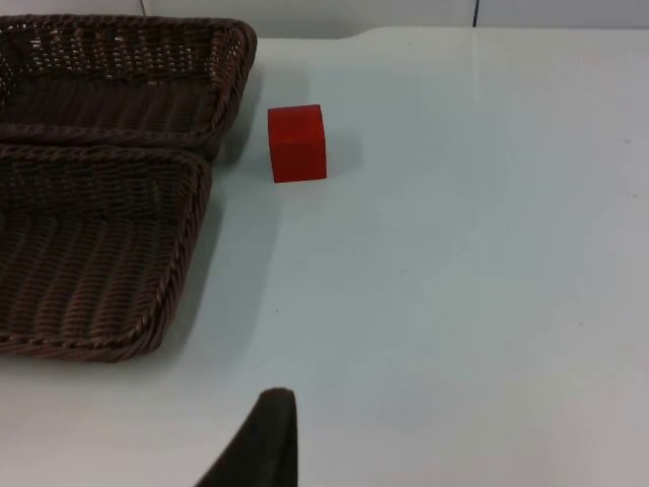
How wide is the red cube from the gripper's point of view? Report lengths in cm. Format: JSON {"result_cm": 5.0}
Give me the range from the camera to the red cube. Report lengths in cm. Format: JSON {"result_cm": 54.0}
